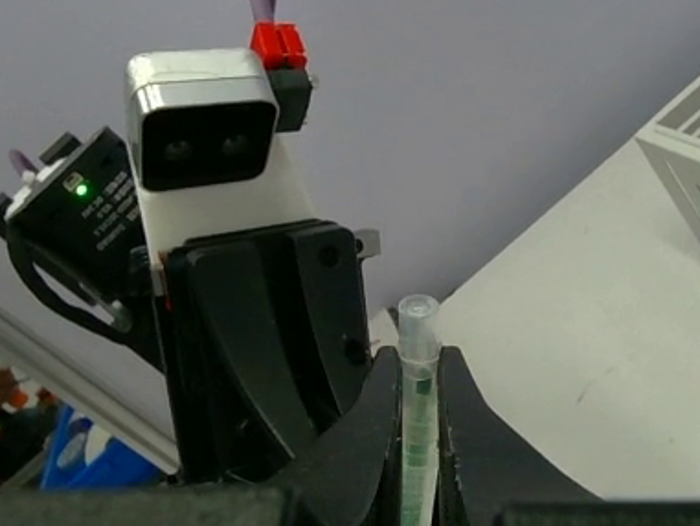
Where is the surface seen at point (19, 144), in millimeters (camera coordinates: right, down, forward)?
(-318, -115, 735)

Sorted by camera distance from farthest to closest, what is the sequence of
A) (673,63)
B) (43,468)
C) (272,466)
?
(43,468) → (673,63) → (272,466)

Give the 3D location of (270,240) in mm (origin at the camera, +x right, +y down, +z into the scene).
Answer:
(-25, -8, 241)

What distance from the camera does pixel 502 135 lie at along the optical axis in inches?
31.85

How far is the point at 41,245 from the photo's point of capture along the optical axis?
0.300m

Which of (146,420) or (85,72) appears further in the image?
(146,420)

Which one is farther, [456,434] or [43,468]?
[43,468]

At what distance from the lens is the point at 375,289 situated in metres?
0.856

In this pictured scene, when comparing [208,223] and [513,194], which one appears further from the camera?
[513,194]

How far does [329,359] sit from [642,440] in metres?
0.366

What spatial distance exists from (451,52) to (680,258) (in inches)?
12.92

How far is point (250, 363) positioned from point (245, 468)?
36 mm

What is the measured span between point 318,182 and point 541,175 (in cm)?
26.2

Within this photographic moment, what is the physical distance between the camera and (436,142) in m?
0.801

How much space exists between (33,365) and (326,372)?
664mm

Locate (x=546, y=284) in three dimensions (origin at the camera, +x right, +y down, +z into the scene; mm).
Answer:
(198, 21, 712)

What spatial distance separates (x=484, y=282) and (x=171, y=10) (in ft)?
1.383

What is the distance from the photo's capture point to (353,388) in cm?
23.2

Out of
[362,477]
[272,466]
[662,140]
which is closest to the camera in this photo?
[362,477]

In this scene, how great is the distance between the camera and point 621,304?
0.617 m

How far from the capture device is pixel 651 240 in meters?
0.648

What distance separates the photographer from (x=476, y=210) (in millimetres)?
839

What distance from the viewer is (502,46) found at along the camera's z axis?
2.534 ft
